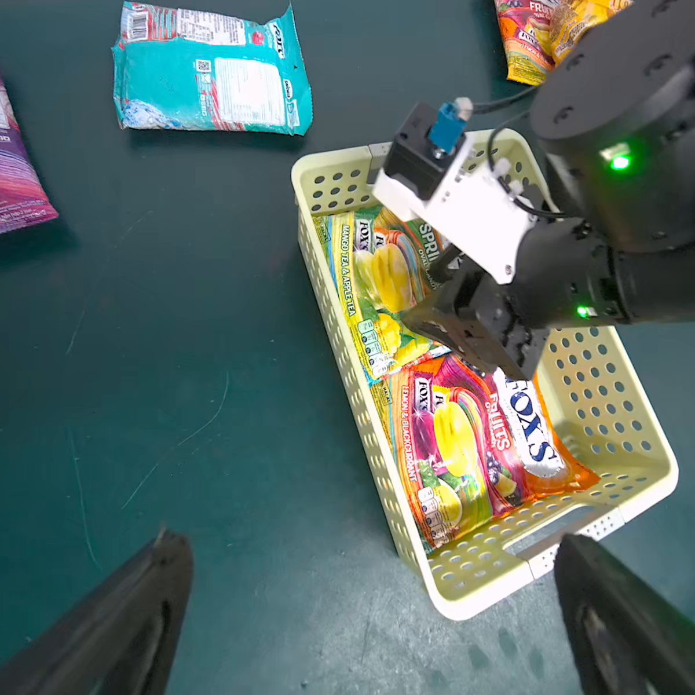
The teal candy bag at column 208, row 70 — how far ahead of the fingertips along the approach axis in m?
0.348
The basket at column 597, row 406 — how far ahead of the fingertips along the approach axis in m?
0.205
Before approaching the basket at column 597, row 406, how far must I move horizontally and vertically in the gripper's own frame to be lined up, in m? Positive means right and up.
[0.189, -0.109]
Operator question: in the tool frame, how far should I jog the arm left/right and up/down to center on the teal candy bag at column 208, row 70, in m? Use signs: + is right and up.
[-0.148, 0.130]
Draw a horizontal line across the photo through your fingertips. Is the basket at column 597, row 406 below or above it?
above
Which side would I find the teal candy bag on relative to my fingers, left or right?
left
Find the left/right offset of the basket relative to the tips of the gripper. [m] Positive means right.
0.189
